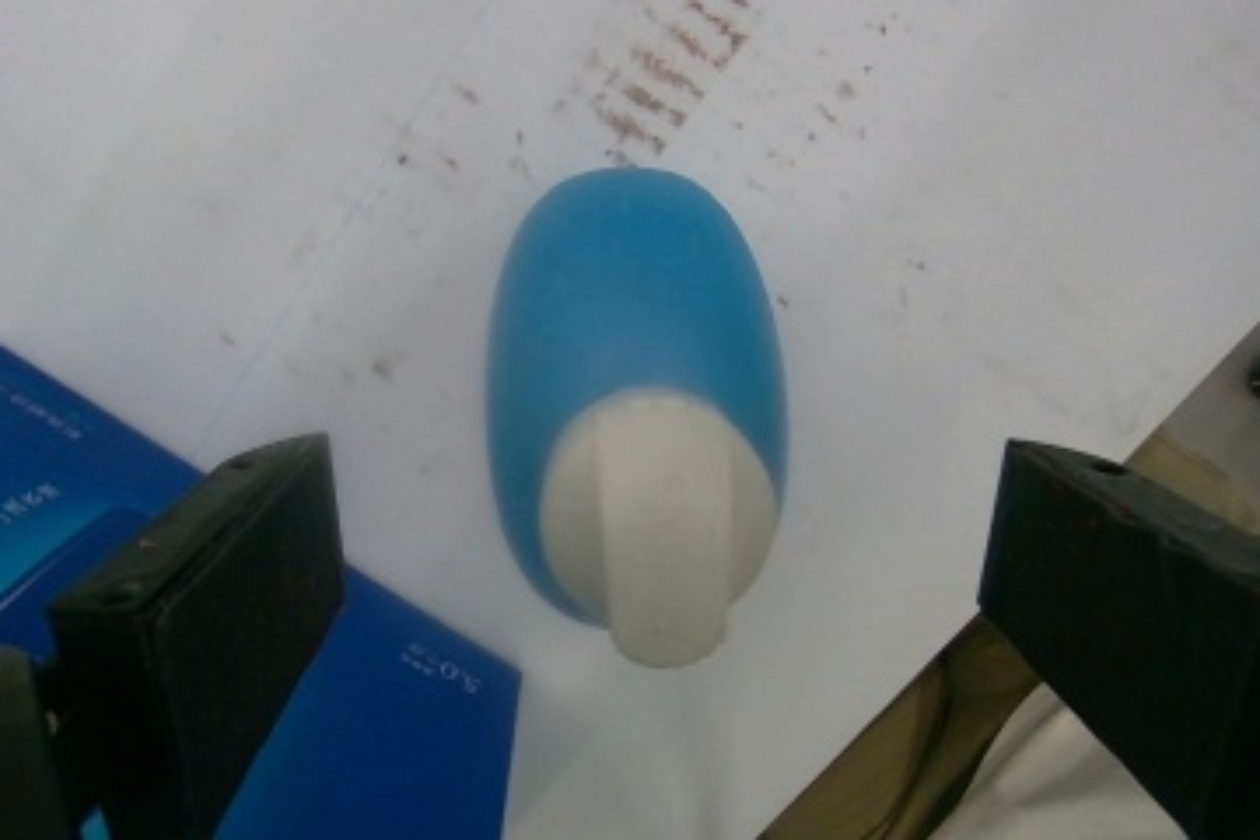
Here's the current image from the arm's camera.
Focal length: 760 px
How wide does the white cap seen at 659,526 measure? (Unit: centimetres)
3.2 centimetres
Give me the depth of the white cap seen at 659,526. (Unit: centimetres)
9.7 centimetres
